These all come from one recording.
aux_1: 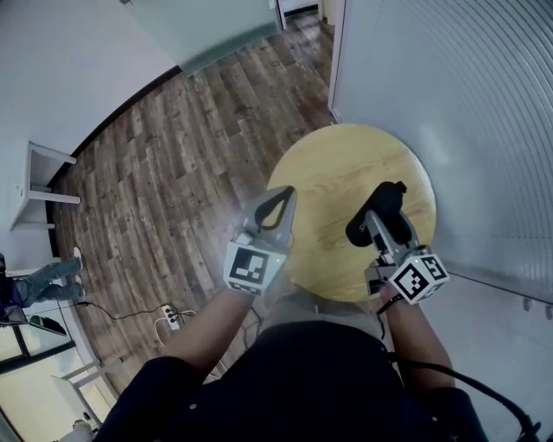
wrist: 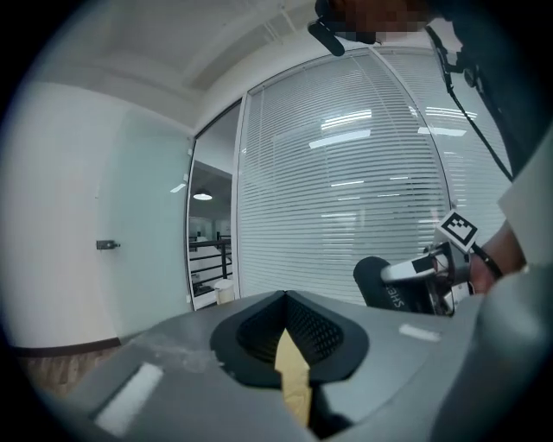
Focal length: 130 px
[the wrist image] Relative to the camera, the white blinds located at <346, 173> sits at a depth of 0.535 m.
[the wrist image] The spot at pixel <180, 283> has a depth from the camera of 1.168 m.
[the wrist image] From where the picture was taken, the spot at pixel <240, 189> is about 0.820 m away.
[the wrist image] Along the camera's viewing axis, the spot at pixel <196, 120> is 1.361 m out.
